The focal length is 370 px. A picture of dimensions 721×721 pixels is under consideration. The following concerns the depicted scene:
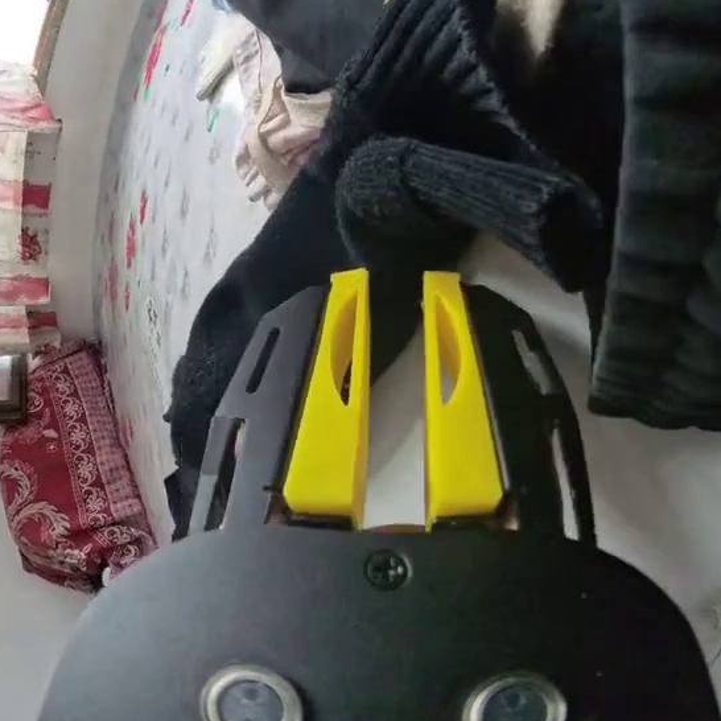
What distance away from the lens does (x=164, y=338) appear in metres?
0.869

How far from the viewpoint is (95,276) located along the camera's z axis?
174.8 centimetres

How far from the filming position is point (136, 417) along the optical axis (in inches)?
50.25

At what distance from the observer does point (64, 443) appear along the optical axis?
5.070ft

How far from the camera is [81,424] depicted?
164.9 cm
